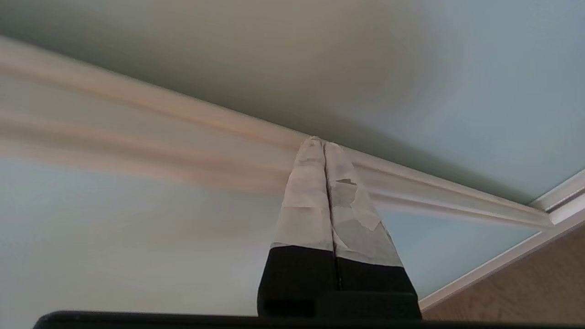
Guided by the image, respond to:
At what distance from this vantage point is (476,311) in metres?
0.605

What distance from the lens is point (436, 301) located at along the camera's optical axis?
0.617 m

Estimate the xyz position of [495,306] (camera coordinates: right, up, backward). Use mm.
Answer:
(405, -285, -584)

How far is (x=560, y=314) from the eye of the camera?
0.515 m

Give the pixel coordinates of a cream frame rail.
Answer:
(434, 187)

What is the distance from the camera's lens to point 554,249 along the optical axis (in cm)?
53.7

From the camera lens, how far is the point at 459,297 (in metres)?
0.632

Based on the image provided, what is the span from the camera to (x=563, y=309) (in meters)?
0.514

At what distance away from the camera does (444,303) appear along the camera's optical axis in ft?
2.129

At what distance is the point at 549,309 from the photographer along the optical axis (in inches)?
20.73
